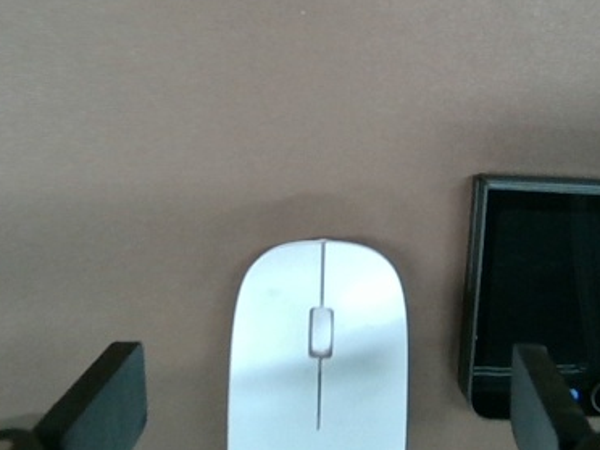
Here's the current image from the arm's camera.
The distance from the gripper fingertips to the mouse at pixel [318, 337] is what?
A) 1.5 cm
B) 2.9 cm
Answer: B
